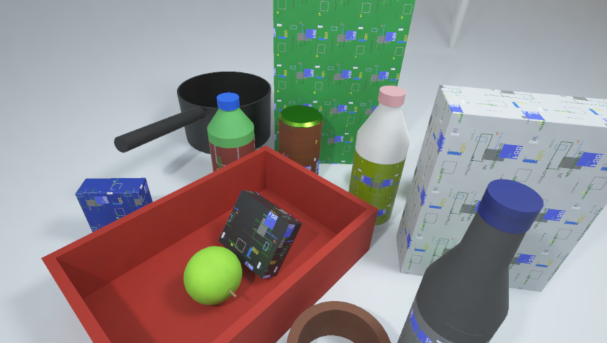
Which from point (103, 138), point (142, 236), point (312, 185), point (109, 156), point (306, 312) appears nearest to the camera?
point (306, 312)

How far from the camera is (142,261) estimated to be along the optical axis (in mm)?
429

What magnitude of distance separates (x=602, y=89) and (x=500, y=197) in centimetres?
107.7

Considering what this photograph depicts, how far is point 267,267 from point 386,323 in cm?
14.6

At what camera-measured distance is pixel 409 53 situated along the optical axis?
1.163 metres

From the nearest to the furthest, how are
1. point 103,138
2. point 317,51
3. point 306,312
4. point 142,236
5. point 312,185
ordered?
point 306,312, point 142,236, point 312,185, point 317,51, point 103,138

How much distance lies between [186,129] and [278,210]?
1.025 ft

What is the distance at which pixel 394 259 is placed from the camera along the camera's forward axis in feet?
1.495

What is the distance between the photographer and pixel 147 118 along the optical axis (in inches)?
28.86

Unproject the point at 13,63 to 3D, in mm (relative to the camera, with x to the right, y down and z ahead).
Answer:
(-788, -293, 947)

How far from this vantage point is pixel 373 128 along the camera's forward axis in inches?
16.22

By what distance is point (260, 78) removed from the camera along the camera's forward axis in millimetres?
688

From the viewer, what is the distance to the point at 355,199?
43.5 cm

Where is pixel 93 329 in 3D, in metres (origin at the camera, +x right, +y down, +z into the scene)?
(-0.174, 0.131, 0.288)

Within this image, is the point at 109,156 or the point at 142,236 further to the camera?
the point at 109,156

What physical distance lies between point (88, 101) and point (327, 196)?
0.640m

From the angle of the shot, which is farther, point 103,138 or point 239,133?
point 103,138

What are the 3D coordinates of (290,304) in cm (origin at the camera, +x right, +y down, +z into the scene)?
(-1.2, 13.3, 34.7)

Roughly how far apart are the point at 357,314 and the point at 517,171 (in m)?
0.205

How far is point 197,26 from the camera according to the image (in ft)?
4.361

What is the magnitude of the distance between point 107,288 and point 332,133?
387 mm

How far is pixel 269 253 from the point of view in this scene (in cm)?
39.9

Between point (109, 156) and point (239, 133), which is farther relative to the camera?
point (109, 156)
